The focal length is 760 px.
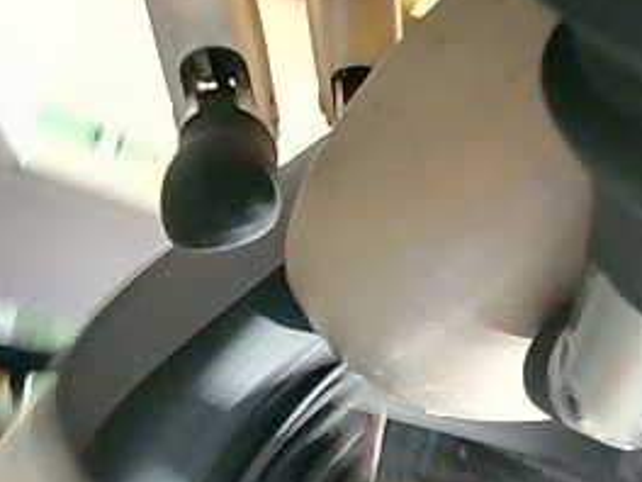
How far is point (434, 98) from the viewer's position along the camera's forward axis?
9.6 centimetres

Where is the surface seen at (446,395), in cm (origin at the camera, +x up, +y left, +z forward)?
(-2.5, -2.0, 12.1)

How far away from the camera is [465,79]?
0.302 ft

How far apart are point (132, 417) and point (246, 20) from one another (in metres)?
0.074

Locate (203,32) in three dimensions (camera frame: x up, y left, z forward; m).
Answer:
(0.031, 0.017, 0.117)

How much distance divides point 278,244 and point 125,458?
0.050 metres

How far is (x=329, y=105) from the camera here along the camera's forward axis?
145 mm

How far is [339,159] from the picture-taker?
0.356ft

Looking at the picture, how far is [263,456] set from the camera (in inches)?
6.22

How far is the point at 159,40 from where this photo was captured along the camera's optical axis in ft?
0.392

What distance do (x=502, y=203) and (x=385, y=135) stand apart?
0.018m

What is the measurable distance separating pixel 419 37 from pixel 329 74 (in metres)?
0.046

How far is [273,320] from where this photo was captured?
0.141 meters

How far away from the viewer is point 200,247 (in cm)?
11.6

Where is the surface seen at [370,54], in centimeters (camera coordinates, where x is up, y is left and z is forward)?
(3.3, -0.9, 13.6)

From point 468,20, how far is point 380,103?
0.053ft

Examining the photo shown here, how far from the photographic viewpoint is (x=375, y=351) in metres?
0.115
